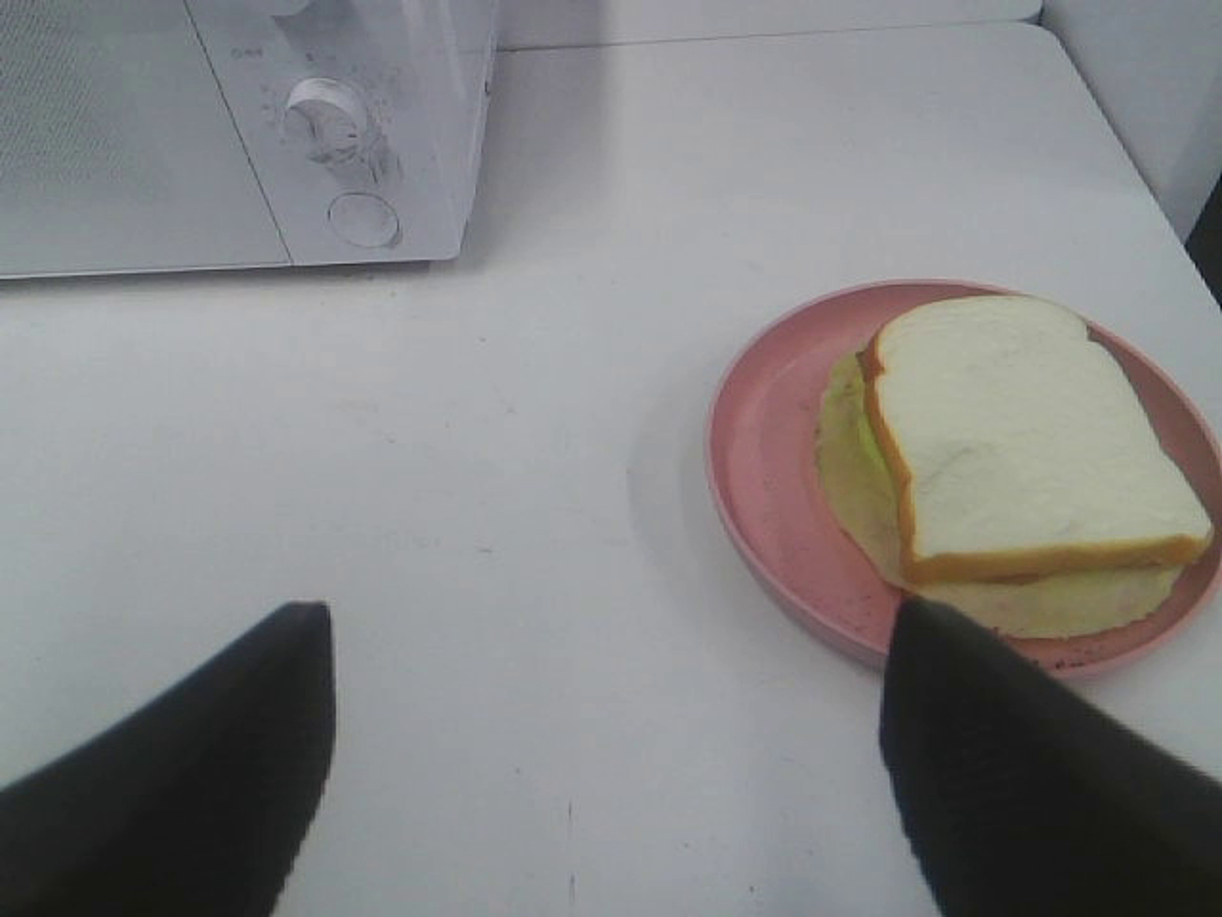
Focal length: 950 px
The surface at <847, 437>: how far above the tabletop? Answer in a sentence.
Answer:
Measured up from the tabletop, the surface at <847, 437> is at 27 millimeters.
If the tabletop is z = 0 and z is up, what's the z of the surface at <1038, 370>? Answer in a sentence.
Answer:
The surface at <1038, 370> is 53 millimeters above the tabletop.
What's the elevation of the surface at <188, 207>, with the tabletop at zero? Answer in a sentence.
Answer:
Relative to the tabletop, the height of the surface at <188, 207> is 58 millimeters.
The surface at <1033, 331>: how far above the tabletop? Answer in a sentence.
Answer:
Relative to the tabletop, the height of the surface at <1033, 331> is 53 millimeters.
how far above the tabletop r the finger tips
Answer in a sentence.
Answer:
The fingertips are 244 millimeters off the tabletop.
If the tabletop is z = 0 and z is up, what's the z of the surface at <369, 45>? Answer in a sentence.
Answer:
Relative to the tabletop, the height of the surface at <369, 45> is 143 millimeters.
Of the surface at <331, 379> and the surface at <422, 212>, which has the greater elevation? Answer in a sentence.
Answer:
Of the surface at <331, 379> and the surface at <422, 212>, the surface at <422, 212> is higher.
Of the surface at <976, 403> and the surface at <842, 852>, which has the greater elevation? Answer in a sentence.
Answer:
Of the surface at <976, 403> and the surface at <842, 852>, the surface at <976, 403> is higher.
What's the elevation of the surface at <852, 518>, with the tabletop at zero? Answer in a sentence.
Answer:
The surface at <852, 518> is 19 millimeters above the tabletop.
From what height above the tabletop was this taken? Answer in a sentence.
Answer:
The lens's height over the tabletop is 356 millimeters.
